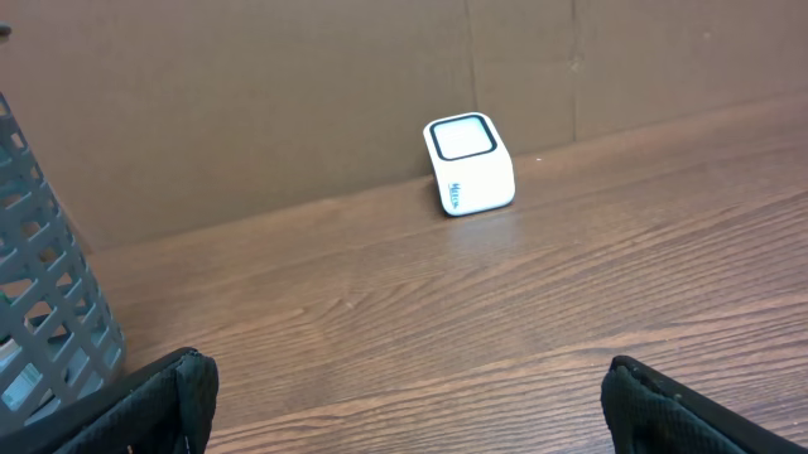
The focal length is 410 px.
Operator: Looking at the image, how far left or right of the fingertips is the grey basket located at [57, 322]? Give it in mm. Roughly is fine. Positive means left.
Robot: +226
Operator: Forward distance along the gripper's axis, fingertips to the grey basket? Give it in mm. Roughly is fine.
Robot: 139
